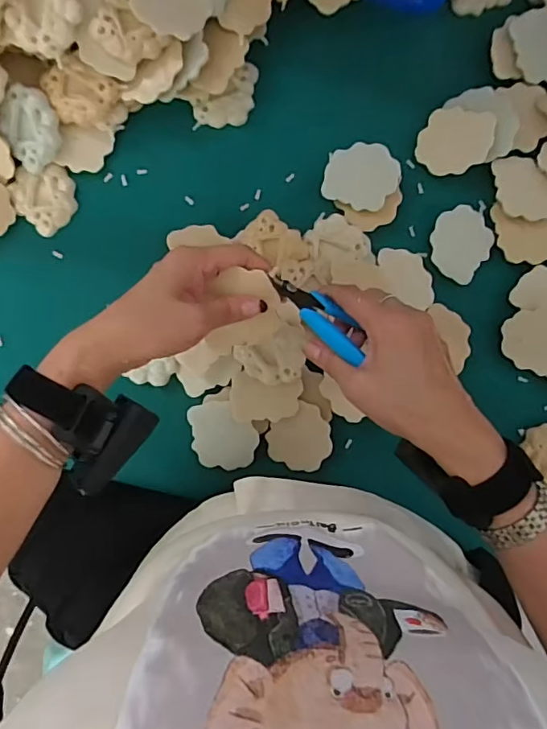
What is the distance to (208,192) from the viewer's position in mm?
467

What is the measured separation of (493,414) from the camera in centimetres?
47.6

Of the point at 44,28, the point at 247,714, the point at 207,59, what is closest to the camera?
the point at 247,714

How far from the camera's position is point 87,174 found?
45.7 centimetres

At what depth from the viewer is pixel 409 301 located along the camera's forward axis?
0.463 meters

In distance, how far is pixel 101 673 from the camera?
17.2 centimetres

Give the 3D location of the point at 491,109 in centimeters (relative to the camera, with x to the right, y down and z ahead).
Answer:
(18.7, -21.8, 43.8)

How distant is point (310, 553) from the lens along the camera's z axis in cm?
25.6

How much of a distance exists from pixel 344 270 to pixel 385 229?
0.055m

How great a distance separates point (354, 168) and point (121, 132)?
8.26 inches

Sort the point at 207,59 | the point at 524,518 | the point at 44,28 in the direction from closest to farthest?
1. the point at 524,518
2. the point at 44,28
3. the point at 207,59

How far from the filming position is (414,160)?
46.5 cm

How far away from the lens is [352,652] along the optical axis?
0.186 meters

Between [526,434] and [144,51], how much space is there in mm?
471

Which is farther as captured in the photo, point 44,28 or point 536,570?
point 44,28

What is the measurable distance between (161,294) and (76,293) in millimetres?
189

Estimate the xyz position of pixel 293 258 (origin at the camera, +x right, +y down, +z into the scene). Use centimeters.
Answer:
(1.7, -9.2, 44.4)

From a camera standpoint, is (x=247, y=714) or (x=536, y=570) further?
(x=536, y=570)

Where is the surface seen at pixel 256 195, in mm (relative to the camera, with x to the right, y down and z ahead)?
(-16, -154, 466)

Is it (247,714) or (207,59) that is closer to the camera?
(247,714)

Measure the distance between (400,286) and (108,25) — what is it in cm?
31.5

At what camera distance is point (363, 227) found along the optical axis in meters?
0.456

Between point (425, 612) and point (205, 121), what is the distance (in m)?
0.424
